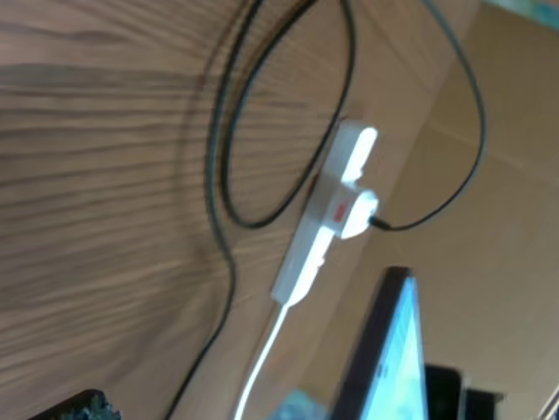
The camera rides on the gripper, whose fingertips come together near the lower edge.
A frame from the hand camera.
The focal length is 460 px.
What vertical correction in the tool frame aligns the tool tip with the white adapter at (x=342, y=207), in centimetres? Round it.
Down by 8 centimeters.

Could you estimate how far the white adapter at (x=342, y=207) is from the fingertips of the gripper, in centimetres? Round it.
Approx. 36 centimeters.

